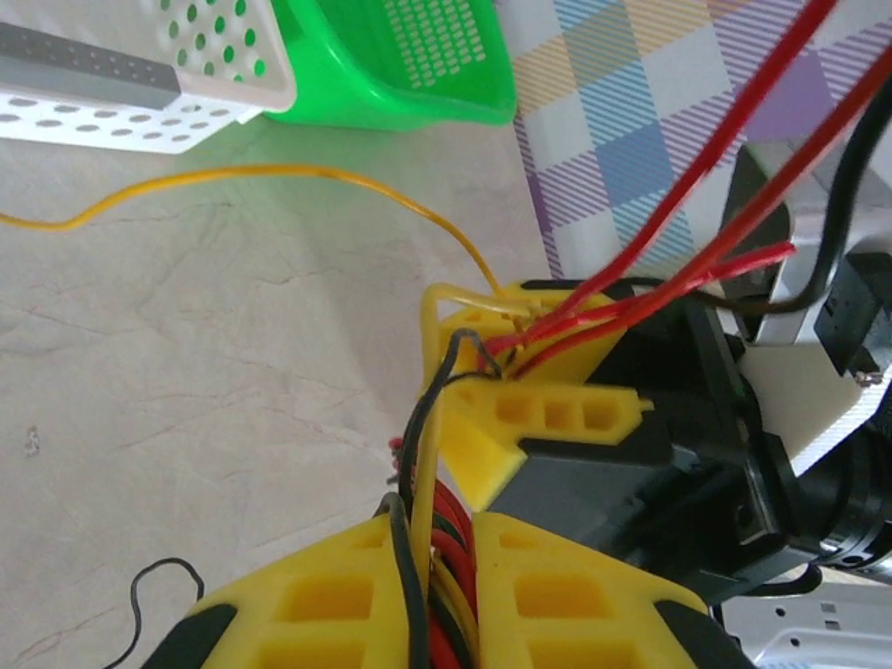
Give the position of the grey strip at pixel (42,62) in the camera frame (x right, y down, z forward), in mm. (-119, -82, 162)
